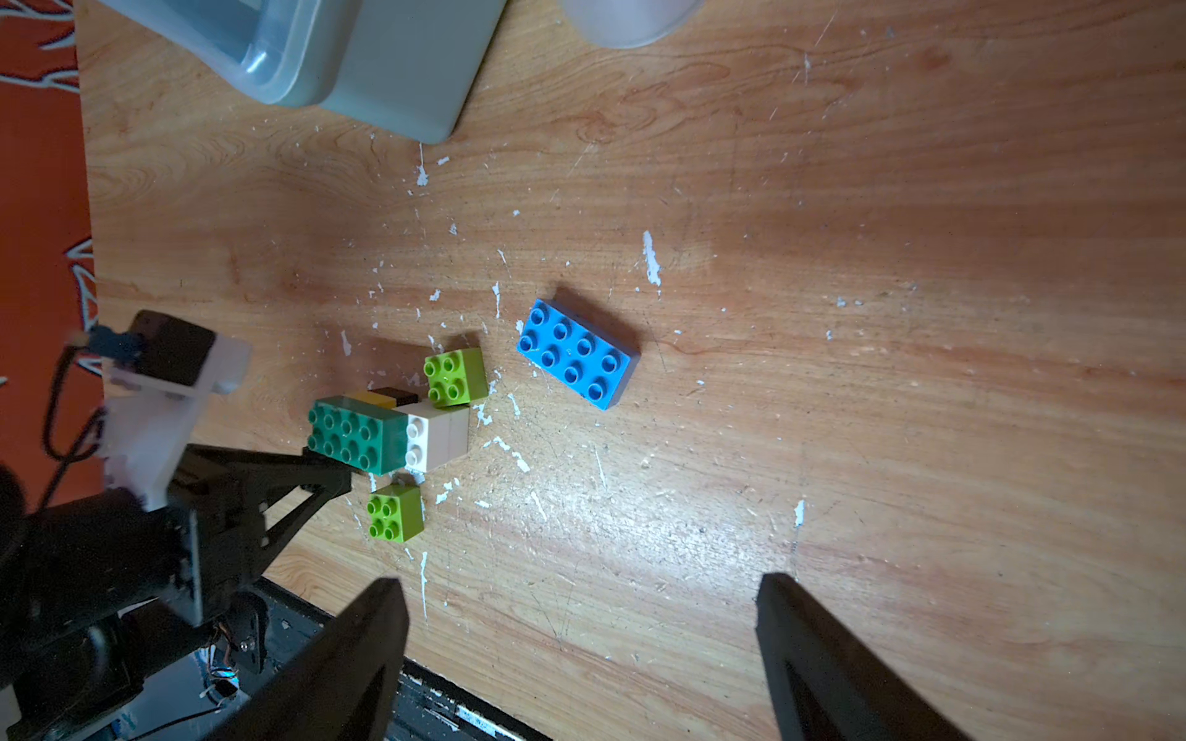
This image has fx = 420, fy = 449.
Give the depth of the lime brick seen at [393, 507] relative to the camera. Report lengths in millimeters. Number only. 293
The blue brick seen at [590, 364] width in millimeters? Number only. 30
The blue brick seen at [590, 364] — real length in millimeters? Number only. 66
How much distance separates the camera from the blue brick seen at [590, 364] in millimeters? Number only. 222
